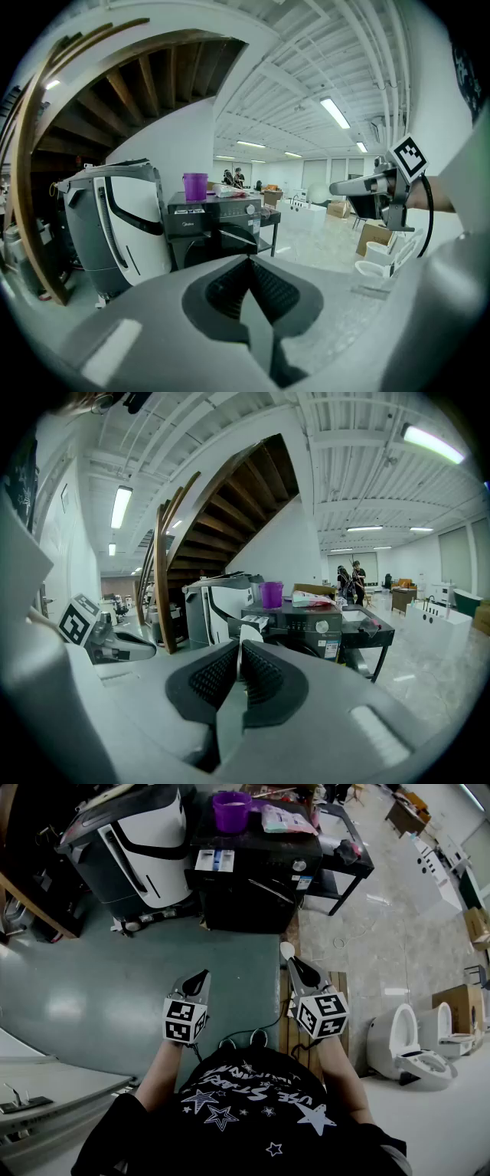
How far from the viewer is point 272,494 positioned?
1511 mm

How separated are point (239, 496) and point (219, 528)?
0.502m

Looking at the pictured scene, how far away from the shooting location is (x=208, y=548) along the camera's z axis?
1829 millimetres

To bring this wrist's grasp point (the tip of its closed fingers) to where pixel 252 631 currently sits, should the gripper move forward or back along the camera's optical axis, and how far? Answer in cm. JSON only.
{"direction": "forward", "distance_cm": 2.5}

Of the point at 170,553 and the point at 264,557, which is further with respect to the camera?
the point at 264,557

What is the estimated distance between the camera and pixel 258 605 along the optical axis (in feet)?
2.762

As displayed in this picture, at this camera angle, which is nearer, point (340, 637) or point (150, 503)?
point (340, 637)

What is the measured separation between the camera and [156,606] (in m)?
1.578

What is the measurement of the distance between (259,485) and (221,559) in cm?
140.4

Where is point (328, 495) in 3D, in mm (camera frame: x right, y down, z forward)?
(1664, -1756, 1618)

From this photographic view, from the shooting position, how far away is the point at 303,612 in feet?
1.874

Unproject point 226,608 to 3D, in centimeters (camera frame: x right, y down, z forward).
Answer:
(-15.5, 20.3, 99.8)

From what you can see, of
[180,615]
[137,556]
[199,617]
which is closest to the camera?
[199,617]

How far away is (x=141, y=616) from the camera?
99.64 inches

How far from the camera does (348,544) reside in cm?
345.7

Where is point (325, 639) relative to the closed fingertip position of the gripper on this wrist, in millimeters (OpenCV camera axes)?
(422, 226, 383)

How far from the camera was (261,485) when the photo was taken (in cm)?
120.0

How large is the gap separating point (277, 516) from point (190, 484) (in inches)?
59.24

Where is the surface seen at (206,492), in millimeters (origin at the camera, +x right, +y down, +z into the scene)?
(-398, -984, 1004)

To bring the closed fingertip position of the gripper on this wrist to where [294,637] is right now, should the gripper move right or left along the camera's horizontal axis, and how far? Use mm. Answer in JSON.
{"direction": "right", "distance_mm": 285}

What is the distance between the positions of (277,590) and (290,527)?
1.651 meters

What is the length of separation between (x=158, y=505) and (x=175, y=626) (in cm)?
204.0

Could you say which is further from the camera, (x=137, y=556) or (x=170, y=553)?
(x=137, y=556)

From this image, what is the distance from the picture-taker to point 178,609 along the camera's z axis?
1918mm

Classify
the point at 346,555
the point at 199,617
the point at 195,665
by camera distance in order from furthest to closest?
the point at 346,555 → the point at 199,617 → the point at 195,665

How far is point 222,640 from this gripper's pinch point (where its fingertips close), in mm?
1014

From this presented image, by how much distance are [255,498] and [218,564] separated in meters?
1.447
